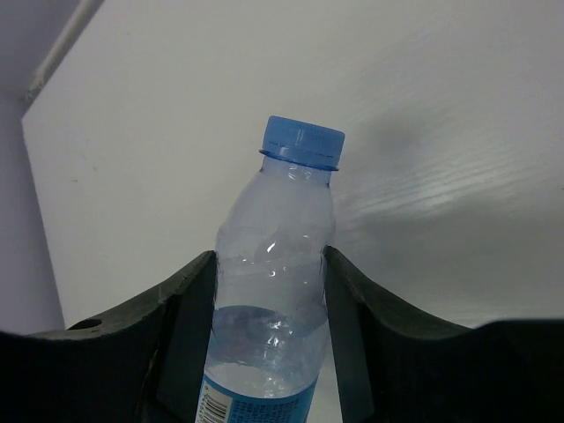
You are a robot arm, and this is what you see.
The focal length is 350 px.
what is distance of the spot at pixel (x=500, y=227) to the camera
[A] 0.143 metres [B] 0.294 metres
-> [A]
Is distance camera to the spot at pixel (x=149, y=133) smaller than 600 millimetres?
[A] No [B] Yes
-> [B]
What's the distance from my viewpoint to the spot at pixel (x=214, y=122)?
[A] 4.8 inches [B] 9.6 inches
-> [B]
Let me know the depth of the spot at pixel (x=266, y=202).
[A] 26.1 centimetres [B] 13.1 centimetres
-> [B]
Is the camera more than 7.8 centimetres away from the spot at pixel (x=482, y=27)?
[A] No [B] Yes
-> [B]
